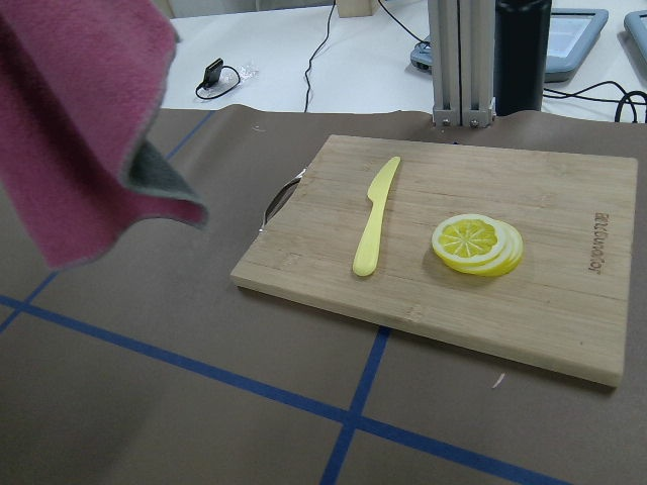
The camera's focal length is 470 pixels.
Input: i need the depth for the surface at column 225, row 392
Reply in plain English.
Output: Maybe 0.380 meters.
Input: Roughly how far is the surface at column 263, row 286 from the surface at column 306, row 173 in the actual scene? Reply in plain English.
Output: The distance is about 0.165 meters.
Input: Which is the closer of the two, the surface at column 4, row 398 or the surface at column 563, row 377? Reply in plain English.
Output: It looks like the surface at column 563, row 377 is nearer.
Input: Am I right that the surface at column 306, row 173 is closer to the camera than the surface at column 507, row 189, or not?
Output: nope
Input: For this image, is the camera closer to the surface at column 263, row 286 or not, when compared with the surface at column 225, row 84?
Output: yep
